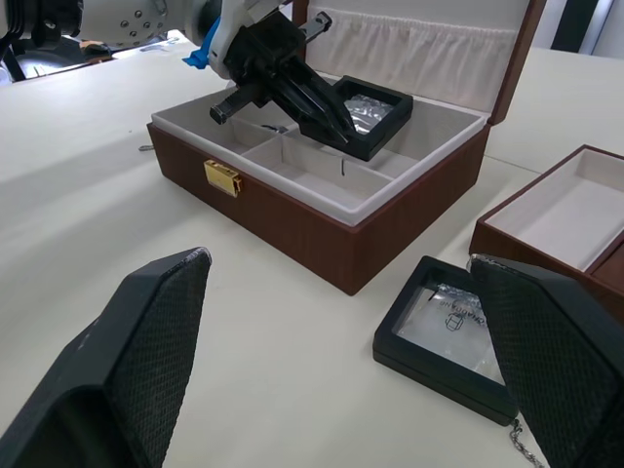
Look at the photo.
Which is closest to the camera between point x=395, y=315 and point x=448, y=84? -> point x=395, y=315
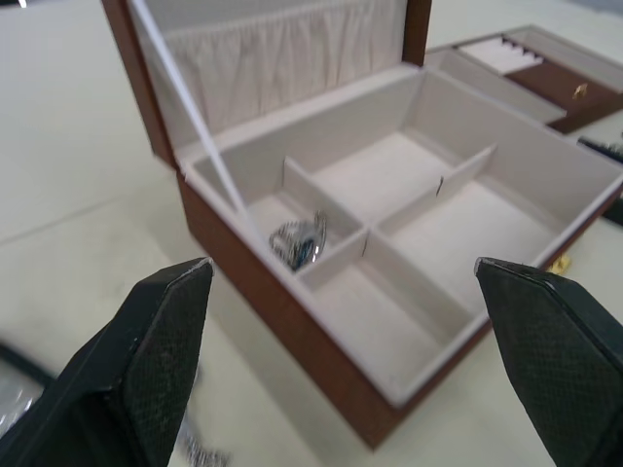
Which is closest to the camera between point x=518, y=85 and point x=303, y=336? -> point x=303, y=336
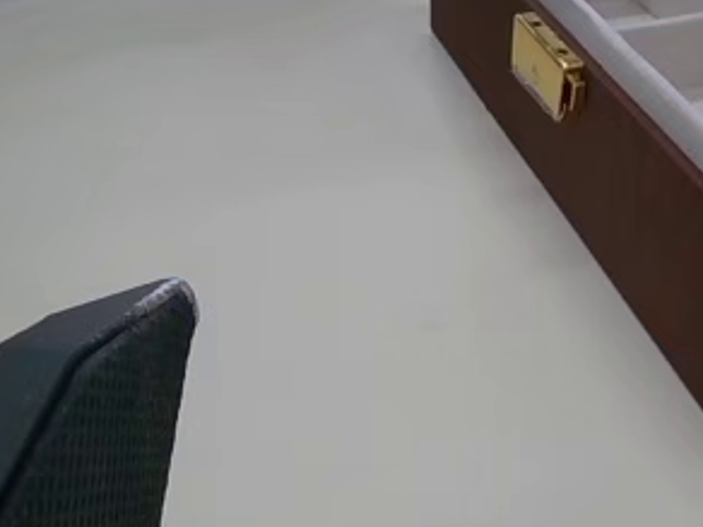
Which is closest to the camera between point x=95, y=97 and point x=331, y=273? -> point x=331, y=273
